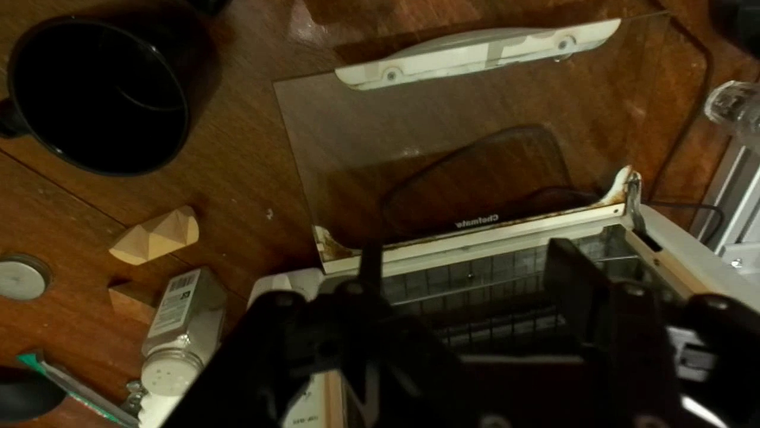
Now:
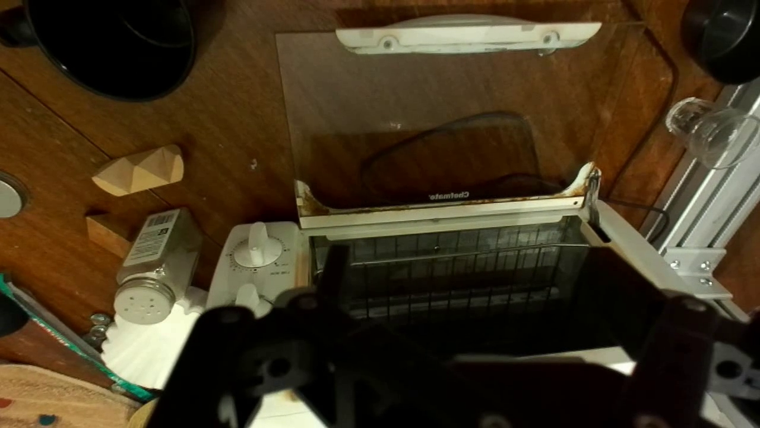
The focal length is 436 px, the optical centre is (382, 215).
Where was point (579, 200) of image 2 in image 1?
[620, 207]
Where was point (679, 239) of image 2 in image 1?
[738, 235]
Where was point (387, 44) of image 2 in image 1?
[391, 75]
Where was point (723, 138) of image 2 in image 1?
out of view
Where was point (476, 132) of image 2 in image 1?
[497, 151]
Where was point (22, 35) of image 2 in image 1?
[16, 125]
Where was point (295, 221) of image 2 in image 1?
[319, 267]
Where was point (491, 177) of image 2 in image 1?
[519, 194]
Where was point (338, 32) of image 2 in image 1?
[338, 71]
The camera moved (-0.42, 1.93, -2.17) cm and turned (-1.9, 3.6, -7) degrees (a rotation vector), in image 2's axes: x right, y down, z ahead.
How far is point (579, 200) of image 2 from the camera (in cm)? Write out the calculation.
Match in image 1: (620, 207)
Lens distortion: small
Without the rotation = (620, 207) rotated by (1.9, -3.6, 7) degrees = (586, 220)
Shift in y = 220 - 200 = 20 px
Pixels from centre = 220 - 215 = 5 px
Depth = (focal length × move down - pixels from centre × move ahead) / shift = (436 × 1.93 - 5 × (-2.17)) / 20 = (841.48 - (-10.85)) / 20 = 852.33 / 20 = 42.6 cm
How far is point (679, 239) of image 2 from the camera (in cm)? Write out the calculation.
Match in image 1: (738, 235)
Lens distortion: small
Without the rotation = (738, 235) rotated by (1.9, -3.6, 7) degrees = (690, 259)
Shift in y = 259 - 239 = 20 px
Pixels from centre = 259 - 215 = 44 px
Depth = (focal length × move down - pixels from centre × move ahead) / shift = (436 × 1.93 - 44 × (-2.17)) / 20 = (841.48 - (-95.48)) / 20 = 936.96 / 20 = 46.8 cm
